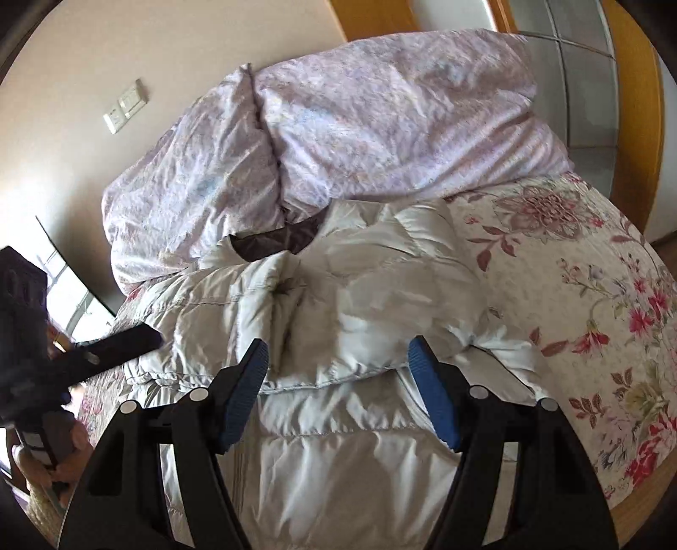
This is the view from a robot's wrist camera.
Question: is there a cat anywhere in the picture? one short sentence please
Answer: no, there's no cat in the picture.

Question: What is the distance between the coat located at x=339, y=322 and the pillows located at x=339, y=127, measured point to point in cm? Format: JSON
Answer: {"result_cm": 32.2}

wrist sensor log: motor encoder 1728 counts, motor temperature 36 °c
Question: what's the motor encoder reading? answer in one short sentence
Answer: the motor encoder reads 1728 counts.

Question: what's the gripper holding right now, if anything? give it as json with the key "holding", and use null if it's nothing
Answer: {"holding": null}

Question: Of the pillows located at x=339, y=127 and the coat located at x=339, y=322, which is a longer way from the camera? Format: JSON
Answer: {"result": "pillows"}

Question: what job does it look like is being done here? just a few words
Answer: folding a jacket

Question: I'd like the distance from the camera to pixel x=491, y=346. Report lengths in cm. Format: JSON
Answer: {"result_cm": 18.0}

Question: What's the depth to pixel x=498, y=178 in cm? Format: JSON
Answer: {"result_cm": 36.0}

